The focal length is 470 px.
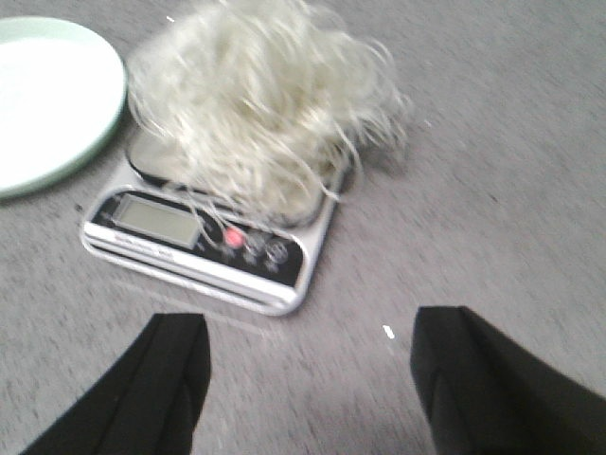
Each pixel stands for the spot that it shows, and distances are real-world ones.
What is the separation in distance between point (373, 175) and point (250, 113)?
12.0 centimetres

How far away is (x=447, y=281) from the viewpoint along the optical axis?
318 millimetres

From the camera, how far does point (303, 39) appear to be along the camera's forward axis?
280mm

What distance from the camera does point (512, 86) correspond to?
0.426 metres

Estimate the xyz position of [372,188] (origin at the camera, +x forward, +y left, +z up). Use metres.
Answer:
(0.357, -0.056, 0.022)

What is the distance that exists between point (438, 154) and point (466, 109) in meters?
0.062

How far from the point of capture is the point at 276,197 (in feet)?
1.006

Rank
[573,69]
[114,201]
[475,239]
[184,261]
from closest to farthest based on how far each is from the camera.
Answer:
[184,261], [114,201], [475,239], [573,69]

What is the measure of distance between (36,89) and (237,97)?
21.2 cm

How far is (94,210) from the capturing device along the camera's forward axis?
0.310m

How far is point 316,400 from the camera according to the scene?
0.273m

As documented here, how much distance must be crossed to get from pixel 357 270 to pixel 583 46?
34.5 centimetres

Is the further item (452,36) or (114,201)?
(452,36)

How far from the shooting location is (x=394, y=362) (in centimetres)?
28.6

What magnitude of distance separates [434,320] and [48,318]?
0.881ft

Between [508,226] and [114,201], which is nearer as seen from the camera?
[114,201]

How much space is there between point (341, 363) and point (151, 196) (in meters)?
0.166

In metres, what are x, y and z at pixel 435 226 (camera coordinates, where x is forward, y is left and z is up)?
(0.341, -0.099, -0.007)

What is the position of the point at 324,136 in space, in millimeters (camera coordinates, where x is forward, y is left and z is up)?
(304, -16, 52)

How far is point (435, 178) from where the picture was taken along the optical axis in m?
0.365

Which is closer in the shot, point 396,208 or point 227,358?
point 227,358

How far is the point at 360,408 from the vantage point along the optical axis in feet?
0.891

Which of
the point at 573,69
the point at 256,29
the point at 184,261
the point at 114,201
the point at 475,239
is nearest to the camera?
the point at 256,29
